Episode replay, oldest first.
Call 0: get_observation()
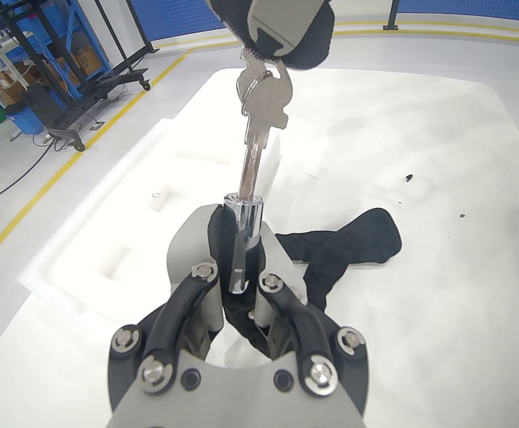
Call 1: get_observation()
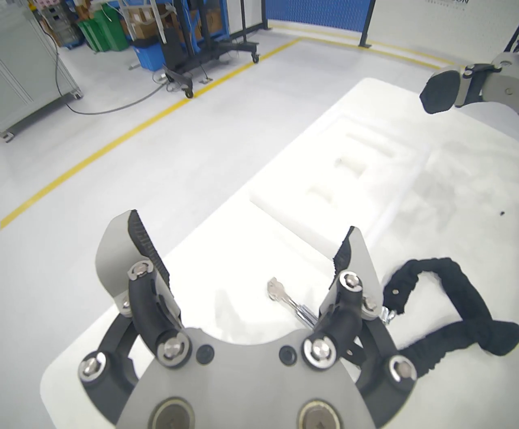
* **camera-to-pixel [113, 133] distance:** 62 in
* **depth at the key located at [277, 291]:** 10 in
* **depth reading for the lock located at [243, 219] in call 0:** 4 in
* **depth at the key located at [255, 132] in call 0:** 4 in
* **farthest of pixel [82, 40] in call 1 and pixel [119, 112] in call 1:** pixel [82, 40] in call 1
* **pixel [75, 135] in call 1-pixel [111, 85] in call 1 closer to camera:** pixel [75, 135] in call 1
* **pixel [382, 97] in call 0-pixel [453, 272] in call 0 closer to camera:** pixel [453, 272] in call 0
